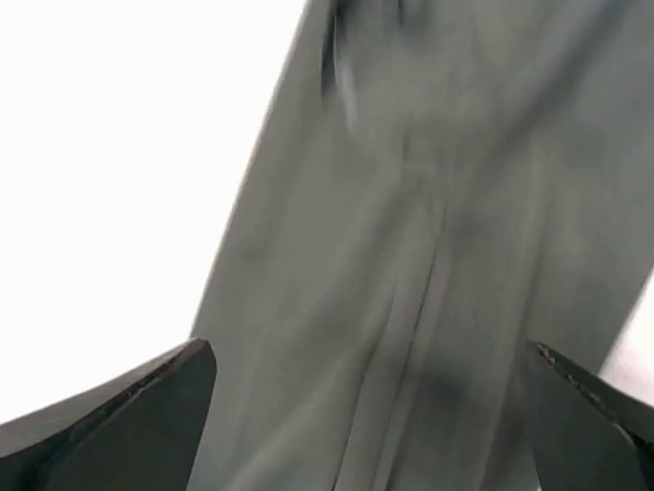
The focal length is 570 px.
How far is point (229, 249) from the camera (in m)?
0.306
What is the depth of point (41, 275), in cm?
35.1
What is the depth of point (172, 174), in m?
0.313
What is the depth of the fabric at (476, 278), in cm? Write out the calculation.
Real size ≈ 19.8 cm
Edge pixels: (239, 197), (620, 328)
Size in the image = √((620 - 239)² + (328 - 197)²) = 403 px
Distance = focal length · real size / size in the image = 570 · 19.8 / 403 = 28.0 cm
